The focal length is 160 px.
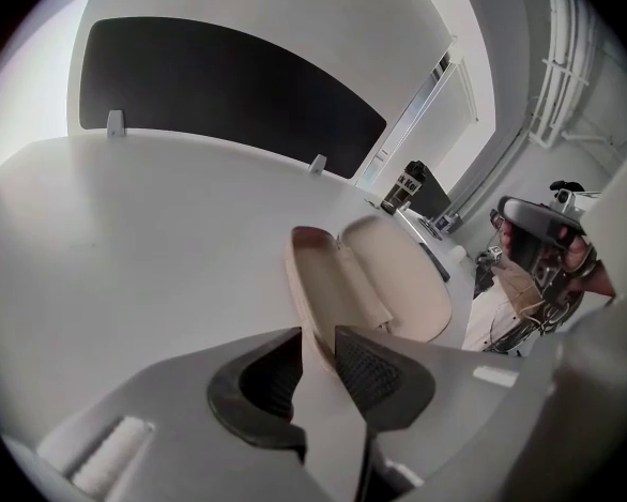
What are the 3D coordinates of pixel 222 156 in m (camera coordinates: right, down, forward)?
(-0.190, -0.194, 0.283)

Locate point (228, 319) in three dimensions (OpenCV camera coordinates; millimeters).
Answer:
(-64, 51, 109)

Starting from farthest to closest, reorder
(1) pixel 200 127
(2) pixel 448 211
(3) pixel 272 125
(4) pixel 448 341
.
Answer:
1. (2) pixel 448 211
2. (3) pixel 272 125
3. (1) pixel 200 127
4. (4) pixel 448 341

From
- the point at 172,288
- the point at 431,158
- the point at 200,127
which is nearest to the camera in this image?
the point at 172,288

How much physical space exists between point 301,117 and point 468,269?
4.137 ft

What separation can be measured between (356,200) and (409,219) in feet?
1.378

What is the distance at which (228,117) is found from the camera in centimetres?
27.5

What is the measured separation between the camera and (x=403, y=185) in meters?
0.505

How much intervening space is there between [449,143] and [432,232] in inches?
34.79

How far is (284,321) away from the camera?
0.424 ft

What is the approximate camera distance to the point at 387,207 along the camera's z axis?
572 millimetres

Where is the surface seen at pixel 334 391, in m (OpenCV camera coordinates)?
(0.015, 0.106, 0.099)

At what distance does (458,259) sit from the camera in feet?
2.547

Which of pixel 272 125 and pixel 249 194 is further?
pixel 272 125

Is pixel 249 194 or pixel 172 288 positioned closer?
pixel 172 288

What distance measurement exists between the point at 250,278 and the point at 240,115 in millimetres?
373

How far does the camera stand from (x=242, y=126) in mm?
305

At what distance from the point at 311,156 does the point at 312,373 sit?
49.9 centimetres

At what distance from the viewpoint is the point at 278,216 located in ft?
0.766

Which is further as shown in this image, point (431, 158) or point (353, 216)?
point (431, 158)

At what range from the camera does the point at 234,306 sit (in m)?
0.119

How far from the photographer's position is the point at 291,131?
1.174ft

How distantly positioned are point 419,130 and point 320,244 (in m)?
1.119
